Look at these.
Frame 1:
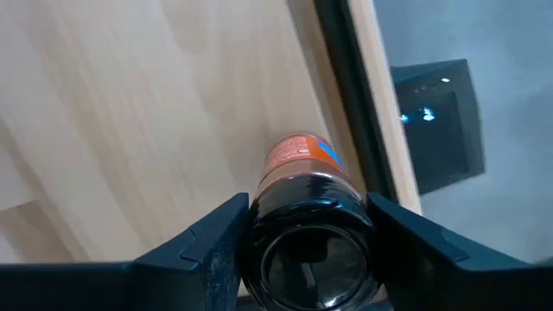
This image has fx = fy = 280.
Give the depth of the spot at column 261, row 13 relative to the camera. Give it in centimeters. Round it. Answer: approx. 17 cm
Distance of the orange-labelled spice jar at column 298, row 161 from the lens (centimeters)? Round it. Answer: approx. 11 cm
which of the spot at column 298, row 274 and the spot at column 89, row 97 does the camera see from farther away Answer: the spot at column 89, row 97
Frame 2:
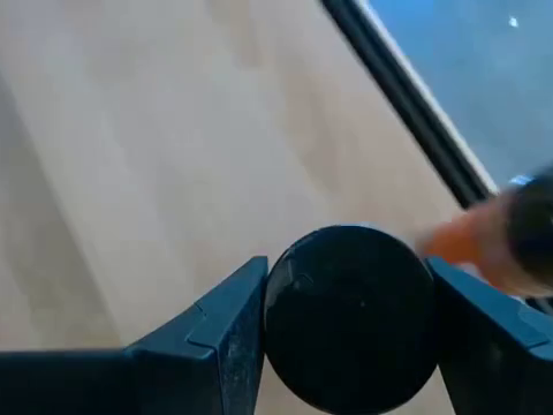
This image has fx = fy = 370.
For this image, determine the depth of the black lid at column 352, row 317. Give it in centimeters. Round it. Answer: approx. 8 cm
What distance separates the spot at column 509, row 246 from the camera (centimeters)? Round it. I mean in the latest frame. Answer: approx. 12 cm
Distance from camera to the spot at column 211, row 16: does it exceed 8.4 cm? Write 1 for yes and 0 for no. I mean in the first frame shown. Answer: 1
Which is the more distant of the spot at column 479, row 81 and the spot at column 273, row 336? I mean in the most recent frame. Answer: the spot at column 479, row 81
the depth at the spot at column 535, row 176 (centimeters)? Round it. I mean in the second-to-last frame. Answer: approx. 99 cm
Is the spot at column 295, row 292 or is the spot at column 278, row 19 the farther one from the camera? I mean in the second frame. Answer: the spot at column 278, row 19
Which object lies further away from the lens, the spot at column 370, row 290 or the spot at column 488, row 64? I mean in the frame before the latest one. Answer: the spot at column 488, row 64
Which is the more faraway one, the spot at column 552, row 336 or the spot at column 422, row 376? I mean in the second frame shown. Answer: the spot at column 422, row 376
